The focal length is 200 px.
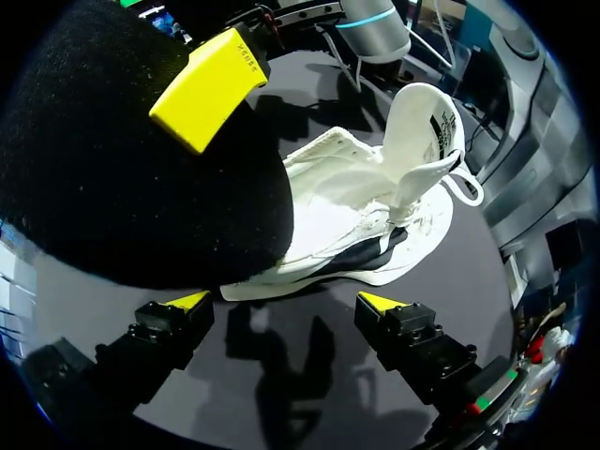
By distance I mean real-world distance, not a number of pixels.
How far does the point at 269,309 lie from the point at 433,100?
8.10 inches

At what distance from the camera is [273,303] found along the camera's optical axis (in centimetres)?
17.9

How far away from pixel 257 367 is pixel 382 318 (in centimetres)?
13.7

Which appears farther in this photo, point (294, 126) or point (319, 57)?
point (319, 57)

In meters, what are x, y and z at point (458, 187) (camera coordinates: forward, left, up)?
(0.272, -0.311, 0.068)

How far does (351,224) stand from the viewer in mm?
101

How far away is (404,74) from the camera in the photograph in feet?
8.171

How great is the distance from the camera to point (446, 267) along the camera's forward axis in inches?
7.87

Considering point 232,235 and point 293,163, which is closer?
point 232,235

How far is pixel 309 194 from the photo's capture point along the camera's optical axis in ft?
0.574

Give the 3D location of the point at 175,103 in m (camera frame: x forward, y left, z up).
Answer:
(0.038, 0.031, 0.031)

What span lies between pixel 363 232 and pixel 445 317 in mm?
194

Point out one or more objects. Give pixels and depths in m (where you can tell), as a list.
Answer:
- insole (123, 159)
- shoe (375, 220): 0.104 m

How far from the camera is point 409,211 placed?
0.388 ft

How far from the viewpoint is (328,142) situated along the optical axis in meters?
0.122

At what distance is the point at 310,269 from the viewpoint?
124mm

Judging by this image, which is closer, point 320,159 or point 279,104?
point 320,159

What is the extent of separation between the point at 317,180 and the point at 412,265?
13.6 cm
